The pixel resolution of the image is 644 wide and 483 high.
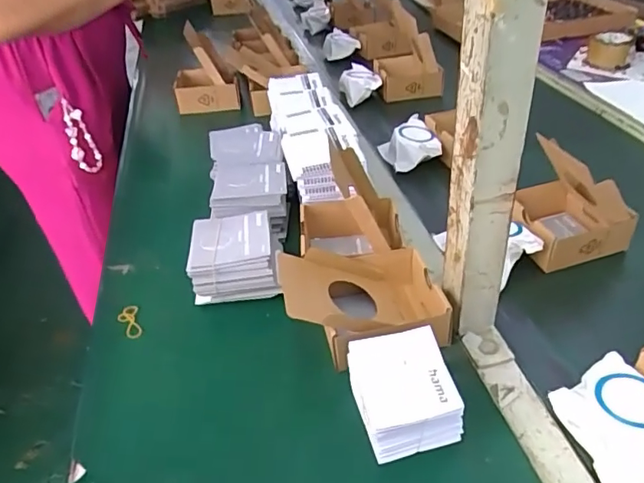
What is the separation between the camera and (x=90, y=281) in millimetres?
1075

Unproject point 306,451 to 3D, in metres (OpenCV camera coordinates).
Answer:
(-0.014, 0.196, 0.494)

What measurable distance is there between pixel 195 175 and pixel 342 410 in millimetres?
864

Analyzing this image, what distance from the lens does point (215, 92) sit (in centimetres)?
96.4

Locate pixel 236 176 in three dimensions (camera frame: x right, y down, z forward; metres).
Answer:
(-0.105, -0.080, 0.660)

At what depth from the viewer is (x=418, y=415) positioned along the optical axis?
15.52 inches

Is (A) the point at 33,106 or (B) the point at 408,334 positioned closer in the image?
(B) the point at 408,334

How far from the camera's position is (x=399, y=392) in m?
0.409

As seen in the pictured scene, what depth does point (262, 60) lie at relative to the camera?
3.326 ft

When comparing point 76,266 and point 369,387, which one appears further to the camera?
point 76,266

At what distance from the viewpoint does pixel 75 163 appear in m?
0.932

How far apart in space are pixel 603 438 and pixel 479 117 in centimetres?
26.9

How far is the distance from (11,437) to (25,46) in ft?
3.100

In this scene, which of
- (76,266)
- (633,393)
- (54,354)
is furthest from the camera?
(54,354)

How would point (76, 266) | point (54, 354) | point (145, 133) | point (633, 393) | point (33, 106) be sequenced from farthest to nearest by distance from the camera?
point (54, 354) → point (145, 133) → point (76, 266) → point (33, 106) → point (633, 393)

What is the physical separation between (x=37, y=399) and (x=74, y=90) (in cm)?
89.2

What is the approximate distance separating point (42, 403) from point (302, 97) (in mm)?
1088

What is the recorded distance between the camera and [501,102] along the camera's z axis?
0.367 m

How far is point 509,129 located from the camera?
1.266 feet

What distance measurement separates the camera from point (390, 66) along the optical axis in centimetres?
104.7

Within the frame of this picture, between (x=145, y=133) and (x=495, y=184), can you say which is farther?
(x=145, y=133)

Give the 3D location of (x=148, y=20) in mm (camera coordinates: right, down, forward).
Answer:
(-478, -612, 1494)

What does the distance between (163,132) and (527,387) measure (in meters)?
1.003
